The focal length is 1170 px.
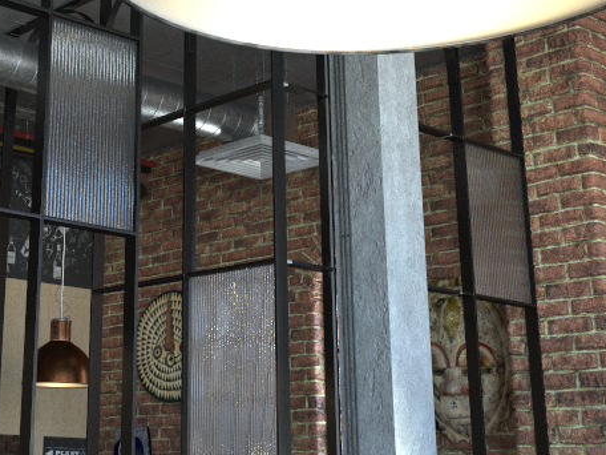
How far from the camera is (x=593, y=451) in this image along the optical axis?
14.8ft

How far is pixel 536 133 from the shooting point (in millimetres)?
4844

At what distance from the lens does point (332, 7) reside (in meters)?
1.25

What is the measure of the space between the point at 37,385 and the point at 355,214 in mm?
2641

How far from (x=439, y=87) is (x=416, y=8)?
4465 mm

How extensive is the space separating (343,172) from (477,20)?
2.69m

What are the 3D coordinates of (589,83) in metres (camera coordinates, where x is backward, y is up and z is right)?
(-4.74, 0.57, 1.10)

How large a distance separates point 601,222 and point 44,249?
140 inches

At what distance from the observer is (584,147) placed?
468cm

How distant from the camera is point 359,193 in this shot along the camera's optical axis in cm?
388

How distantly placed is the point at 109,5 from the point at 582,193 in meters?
1.97

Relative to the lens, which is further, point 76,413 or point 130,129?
point 76,413

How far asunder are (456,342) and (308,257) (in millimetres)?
1055

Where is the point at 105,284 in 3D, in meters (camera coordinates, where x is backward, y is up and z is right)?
(-7.23, -0.35, -1.21)

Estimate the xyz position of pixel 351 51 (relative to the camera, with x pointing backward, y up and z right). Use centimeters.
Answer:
(-126, 19, 5)

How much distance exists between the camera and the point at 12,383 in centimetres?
668

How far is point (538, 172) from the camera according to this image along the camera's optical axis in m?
4.80

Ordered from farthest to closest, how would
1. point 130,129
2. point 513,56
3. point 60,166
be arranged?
point 513,56 → point 130,129 → point 60,166

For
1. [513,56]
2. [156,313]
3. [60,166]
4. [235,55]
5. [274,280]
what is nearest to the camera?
[60,166]

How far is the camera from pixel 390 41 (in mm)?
1254

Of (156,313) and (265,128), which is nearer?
(265,128)

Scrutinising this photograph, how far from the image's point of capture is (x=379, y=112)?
386 centimetres
